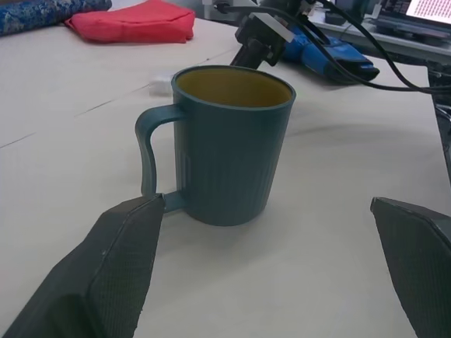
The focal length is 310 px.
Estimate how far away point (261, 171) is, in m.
0.203
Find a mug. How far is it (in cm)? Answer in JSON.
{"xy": [229, 148], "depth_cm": 18.2}
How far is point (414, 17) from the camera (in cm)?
111.6
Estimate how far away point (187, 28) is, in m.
0.618
